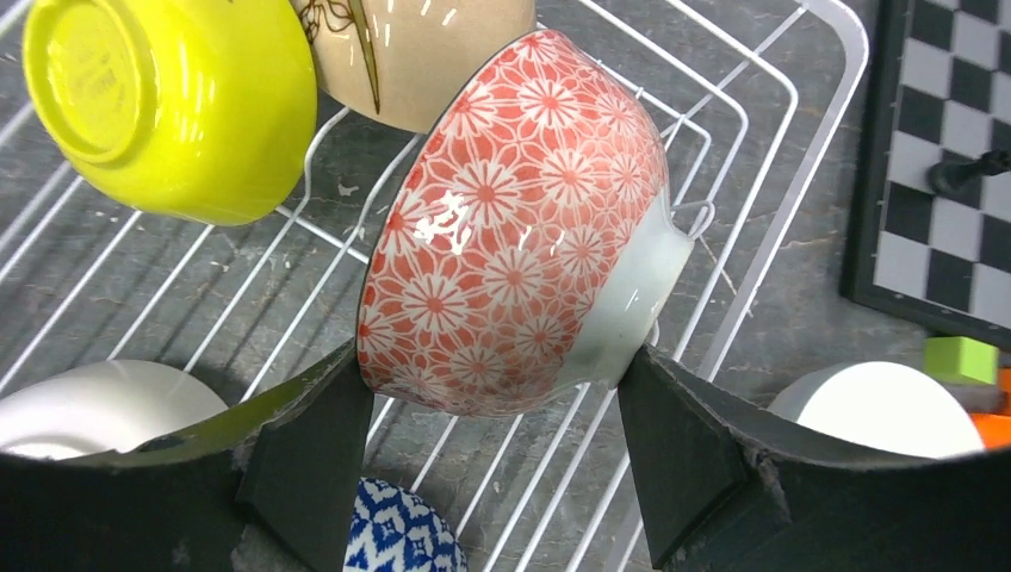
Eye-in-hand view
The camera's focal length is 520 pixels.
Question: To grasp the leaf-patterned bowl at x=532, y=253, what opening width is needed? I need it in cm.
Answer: 6.5 cm

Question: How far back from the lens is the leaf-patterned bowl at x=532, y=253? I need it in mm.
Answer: 106 mm

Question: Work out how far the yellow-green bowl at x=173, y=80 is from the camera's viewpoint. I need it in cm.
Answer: 17.0 cm

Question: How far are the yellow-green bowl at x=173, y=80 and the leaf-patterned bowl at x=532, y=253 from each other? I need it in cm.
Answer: 14.5 cm

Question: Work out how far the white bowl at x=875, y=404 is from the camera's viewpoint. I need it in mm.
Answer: 256 mm

